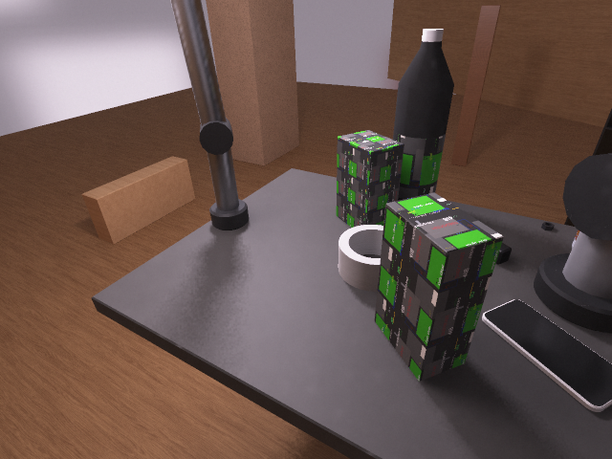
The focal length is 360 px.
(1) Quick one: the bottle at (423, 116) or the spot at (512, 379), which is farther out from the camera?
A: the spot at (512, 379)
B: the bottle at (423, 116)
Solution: B
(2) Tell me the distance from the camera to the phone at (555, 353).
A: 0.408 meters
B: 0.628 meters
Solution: A
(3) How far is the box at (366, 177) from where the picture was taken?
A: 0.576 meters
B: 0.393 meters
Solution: A
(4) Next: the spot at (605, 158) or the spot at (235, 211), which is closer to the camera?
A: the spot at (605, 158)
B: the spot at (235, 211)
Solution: A
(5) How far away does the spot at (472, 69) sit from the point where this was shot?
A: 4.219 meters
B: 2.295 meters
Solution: B
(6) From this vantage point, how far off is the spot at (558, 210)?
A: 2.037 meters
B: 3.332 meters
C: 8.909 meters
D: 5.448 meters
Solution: A
